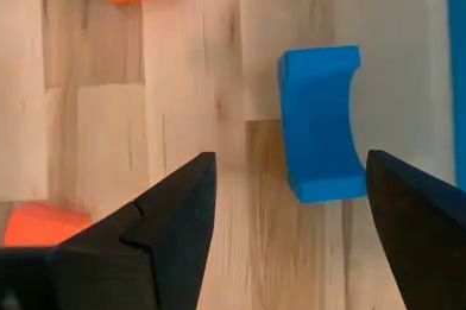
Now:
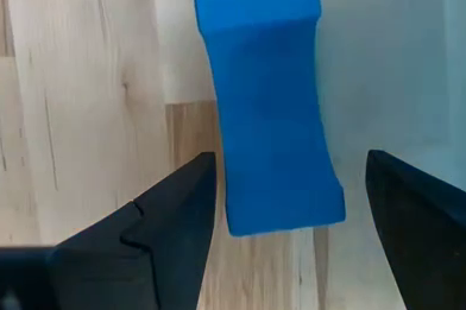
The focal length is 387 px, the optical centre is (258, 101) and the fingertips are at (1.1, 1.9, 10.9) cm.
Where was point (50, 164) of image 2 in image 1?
[162, 159]
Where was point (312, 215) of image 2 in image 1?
[342, 191]
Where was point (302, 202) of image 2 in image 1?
[337, 182]
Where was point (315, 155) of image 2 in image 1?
[350, 152]
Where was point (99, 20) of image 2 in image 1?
[204, 62]
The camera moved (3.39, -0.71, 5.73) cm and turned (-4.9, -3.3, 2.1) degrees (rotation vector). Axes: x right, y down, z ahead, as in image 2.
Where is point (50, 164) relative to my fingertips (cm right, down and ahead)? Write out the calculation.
Same point in image 1: (162, 159)
Lens distortion: small
Corrected for the turn = (162, 159) rotated by (4.9, 3.3, -2.1) degrees = (188, 128)
Parallax in x = 188 - 50 = 138 px
Pixels from centre = 188 - 258 = -70 px
Depth = (focal length * move right - pixels from centre * move ahead) / parallax = (387 * 3.39 - (-70) * 5.73) / 138 = (1311.93 - (-401.1)) / 138 = 1713.03 / 138 = 12.4 cm
Right of the camera = (x - centre x) * depth / focal length = (50 - 258) * 12.4 / 387 = -6.7 cm
Down from the camera = (y - centre y) * depth / focal length = (164 - 101) * 12.4 / 387 = 2.0 cm
Offset = (right, down, depth) - fingertips = (-6.7, 2.0, 12.4) - (1.1, 1.9, 10.9) = (-7.8, 0.1, 1.5) cm
Would closing now pinch that exact spot? no
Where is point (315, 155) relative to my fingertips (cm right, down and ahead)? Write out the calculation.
Same point in image 1: (350, 152)
Lens distortion: small
Corrected for the turn = (350, 152) rotated by (4.9, 3.3, -2.1) degrees = (374, 115)
Parallax in x = 374 - 315 = 59 px
Pixels from centre = 374 - 258 = 116 px
Depth = (focal length * move right - pixels from centre * move ahead) / parallax = (387 * 3.39 - 116 * 5.73) / 59 = (1311.93 - 664.68) / 59 = 647.25 / 59 = 11.0 cm
Right of the camera = (x - centre x) * depth / focal length = (315 - 258) * 11.0 / 387 = 1.6 cm
Down from the camera = (y - centre y) * depth / focal length = (155 - 101) * 11.0 / 387 = 1.5 cm
Offset = (right, down, depth) - fingertips = (1.6, 1.5, 11.0) - (1.1, 1.9, 10.9) = (0.5, -0.4, 0.1) cm
Would closing now pinch that exact spot? yes
